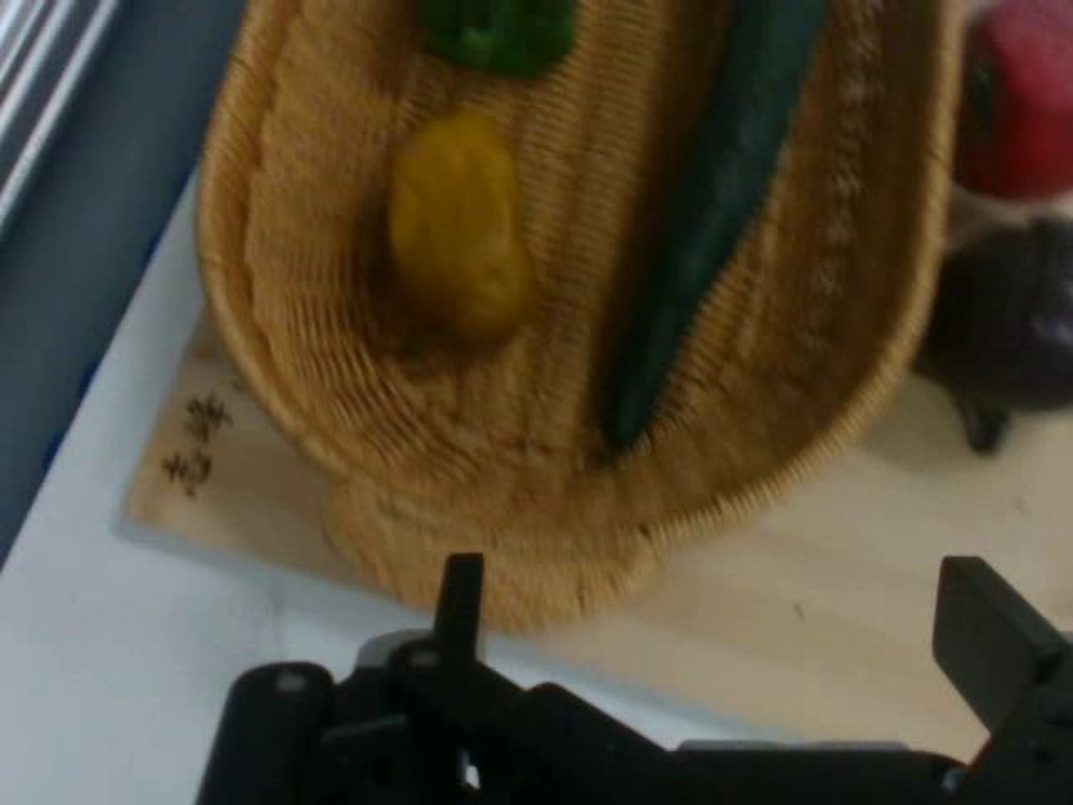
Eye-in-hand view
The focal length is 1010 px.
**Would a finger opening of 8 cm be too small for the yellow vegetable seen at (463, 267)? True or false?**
False

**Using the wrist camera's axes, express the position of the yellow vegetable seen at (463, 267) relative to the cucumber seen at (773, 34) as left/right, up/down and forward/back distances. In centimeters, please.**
Left 11.6 cm, down 8.8 cm, back 0.6 cm

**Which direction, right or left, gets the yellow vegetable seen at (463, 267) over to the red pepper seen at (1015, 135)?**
Right

